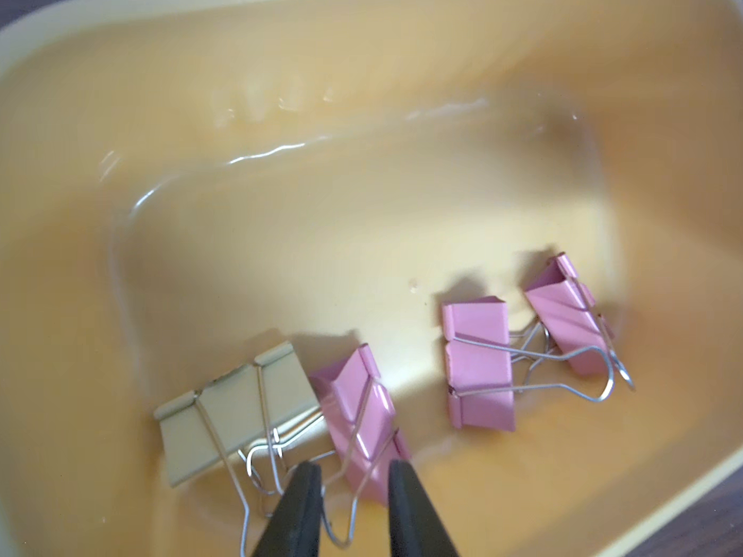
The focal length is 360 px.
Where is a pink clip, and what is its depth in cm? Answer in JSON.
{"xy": [340, 383], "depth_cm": 13.3}
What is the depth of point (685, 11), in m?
0.124
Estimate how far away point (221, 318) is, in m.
0.136
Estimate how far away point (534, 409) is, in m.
0.169
